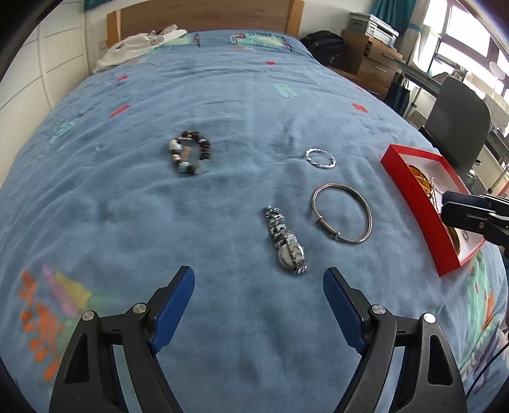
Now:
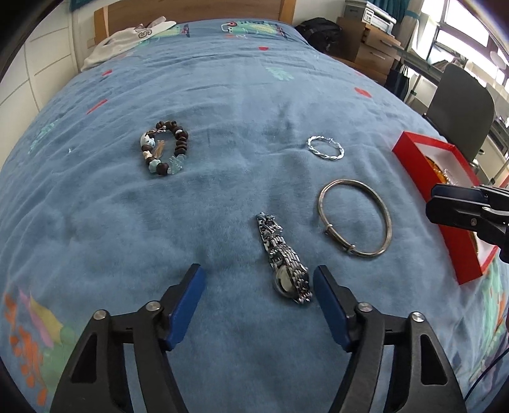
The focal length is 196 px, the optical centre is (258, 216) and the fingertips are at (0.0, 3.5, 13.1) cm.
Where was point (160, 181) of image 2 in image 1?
[188, 179]
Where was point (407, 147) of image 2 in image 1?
[392, 158]
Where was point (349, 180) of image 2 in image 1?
[338, 184]
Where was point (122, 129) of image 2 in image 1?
[148, 134]
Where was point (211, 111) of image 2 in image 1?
[227, 125]
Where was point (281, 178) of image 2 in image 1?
[284, 181]
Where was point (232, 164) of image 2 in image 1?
[246, 168]
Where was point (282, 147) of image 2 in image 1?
[286, 157]
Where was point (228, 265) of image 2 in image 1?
[242, 241]
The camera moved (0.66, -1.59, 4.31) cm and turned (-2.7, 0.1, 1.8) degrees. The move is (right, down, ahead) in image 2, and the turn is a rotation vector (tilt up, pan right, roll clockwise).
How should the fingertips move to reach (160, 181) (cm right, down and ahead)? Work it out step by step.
In image 1: (188, 179)
Lens distortion: too large to triangulate
Estimated depth ≈ 14.0 cm
Right of the camera ≈ -7.8 cm
Down from the camera ≈ -2.7 cm
From the fingertips = (right, down, depth) − fingertips = (-7.8, -2.7, 14.0) − (0.0, 3.5, 13.1) = (-7.8, -6.2, 0.9) cm
Between the fingers? no
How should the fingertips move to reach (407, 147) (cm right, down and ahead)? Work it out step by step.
In image 1: (392, 158)
Lens distortion: too large to triangulate
Estimated depth ≈ 18.7 cm
Right of the camera ≈ 19.2 cm
Down from the camera ≈ -8.9 cm
From the fingertips = (right, down, depth) − fingertips = (19.2, -8.9, 18.7) − (0.0, 3.5, 13.1) = (19.2, -12.4, 5.6) cm
Between the fingers? no
